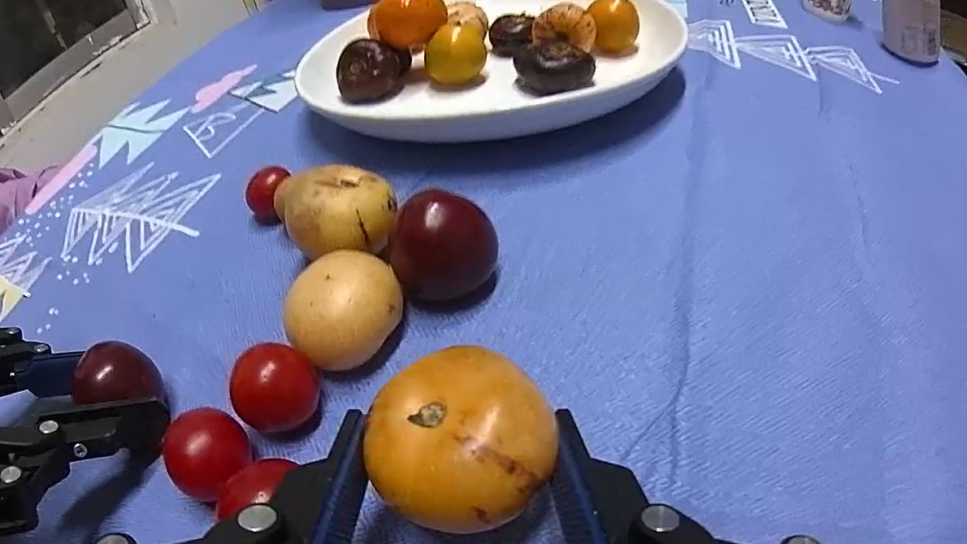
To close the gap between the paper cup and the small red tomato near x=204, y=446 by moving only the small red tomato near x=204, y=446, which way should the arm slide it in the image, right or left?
right
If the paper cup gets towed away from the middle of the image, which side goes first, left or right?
right
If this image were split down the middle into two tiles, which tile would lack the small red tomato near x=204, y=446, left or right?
right
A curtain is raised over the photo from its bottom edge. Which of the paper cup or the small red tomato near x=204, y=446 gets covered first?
the small red tomato
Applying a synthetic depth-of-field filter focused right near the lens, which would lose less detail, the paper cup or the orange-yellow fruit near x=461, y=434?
the orange-yellow fruit
